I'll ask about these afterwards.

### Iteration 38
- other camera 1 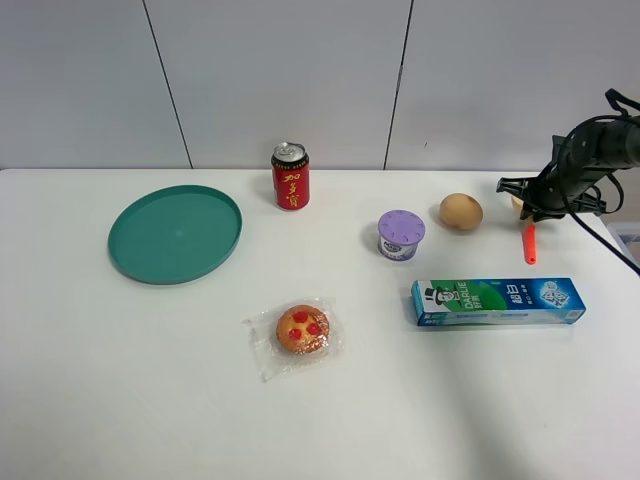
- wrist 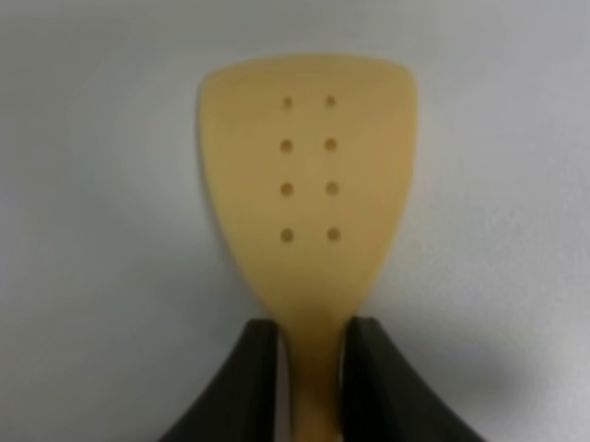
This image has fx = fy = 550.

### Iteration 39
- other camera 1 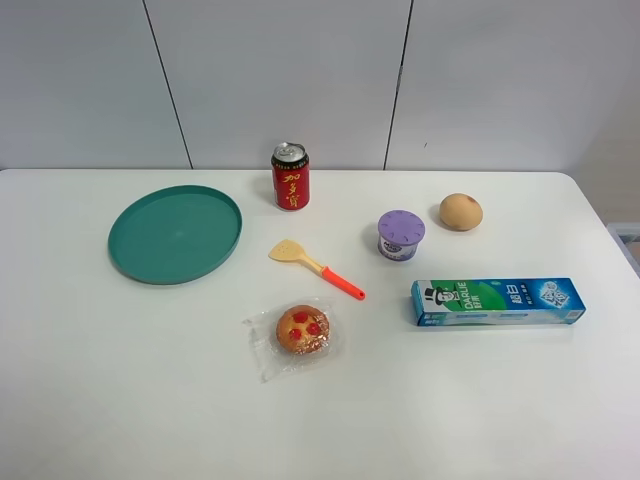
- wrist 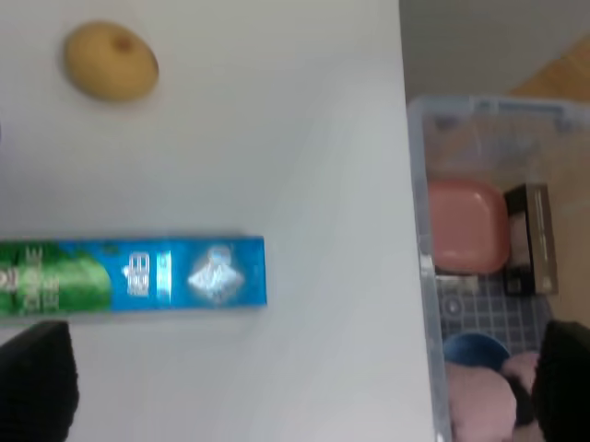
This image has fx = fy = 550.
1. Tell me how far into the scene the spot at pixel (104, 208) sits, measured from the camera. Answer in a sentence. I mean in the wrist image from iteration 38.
The spot at pixel (104, 208) appears at a camera distance of 5.3 inches.
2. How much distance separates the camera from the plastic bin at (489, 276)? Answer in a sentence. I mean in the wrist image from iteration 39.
The z-distance from the camera to the plastic bin at (489, 276) is 31.0 inches.
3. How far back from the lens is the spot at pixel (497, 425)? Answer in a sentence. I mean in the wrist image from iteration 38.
By my estimate, the spot at pixel (497, 425) is 5.2 inches from the camera.
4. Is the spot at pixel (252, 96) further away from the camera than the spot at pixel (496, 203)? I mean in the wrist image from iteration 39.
no
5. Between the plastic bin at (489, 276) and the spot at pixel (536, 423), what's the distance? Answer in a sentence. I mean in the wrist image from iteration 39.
The actual distance between the plastic bin at (489, 276) and the spot at pixel (536, 423) is close to 9.0 inches.
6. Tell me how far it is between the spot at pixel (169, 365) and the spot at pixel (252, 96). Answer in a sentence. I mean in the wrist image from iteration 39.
The spot at pixel (169, 365) and the spot at pixel (252, 96) are 10.1 inches apart.
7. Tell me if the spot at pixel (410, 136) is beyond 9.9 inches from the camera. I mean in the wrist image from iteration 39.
yes
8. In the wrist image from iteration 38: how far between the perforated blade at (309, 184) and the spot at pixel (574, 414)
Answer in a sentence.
The real-world distance between the perforated blade at (309, 184) and the spot at pixel (574, 414) is approximately 3.3 inches.
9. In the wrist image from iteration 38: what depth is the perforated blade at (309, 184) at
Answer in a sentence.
Relative to the camera, the perforated blade at (309, 184) sits at a depth of 4.7 inches.
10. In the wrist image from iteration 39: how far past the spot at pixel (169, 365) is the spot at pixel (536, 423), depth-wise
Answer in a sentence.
The camera's distance to the spot at pixel (536, 423) is greater than its distance to the spot at pixel (169, 365) by 6.1 inches.
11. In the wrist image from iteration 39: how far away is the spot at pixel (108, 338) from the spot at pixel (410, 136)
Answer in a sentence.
The spot at pixel (410, 136) and the spot at pixel (108, 338) sit about 13.2 inches from each other.
